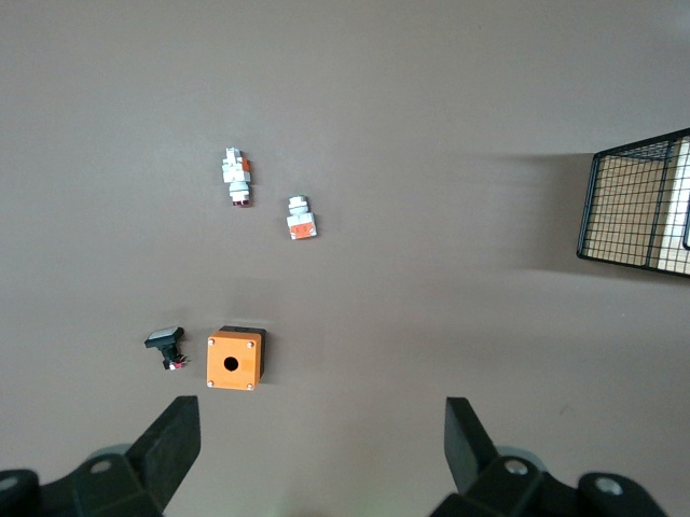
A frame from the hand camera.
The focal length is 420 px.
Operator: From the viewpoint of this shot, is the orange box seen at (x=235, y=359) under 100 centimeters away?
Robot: Yes
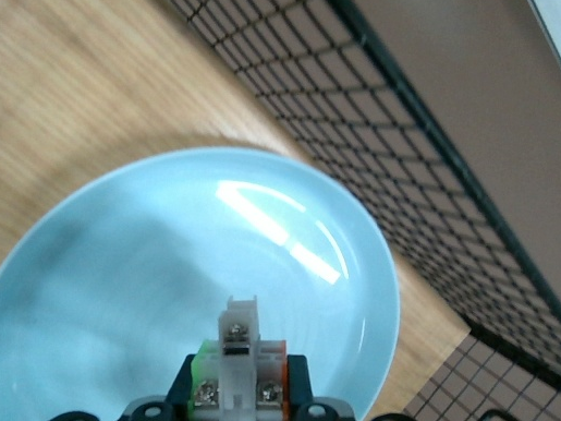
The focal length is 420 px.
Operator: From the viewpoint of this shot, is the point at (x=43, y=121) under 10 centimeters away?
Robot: No
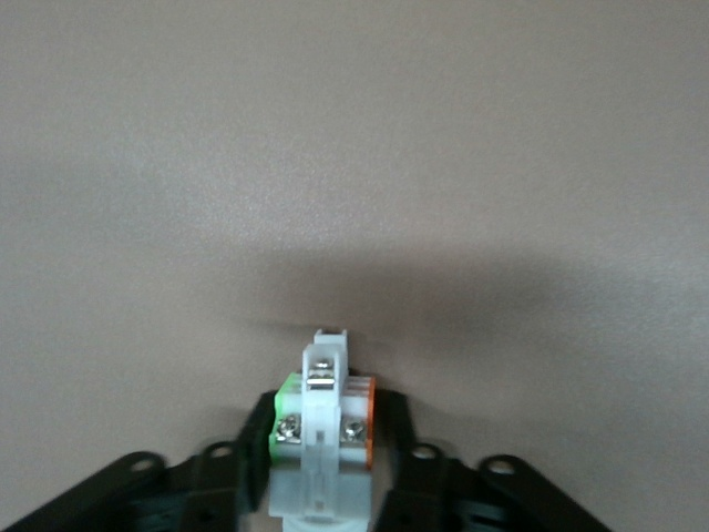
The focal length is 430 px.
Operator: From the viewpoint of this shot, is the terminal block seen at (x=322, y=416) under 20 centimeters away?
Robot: Yes
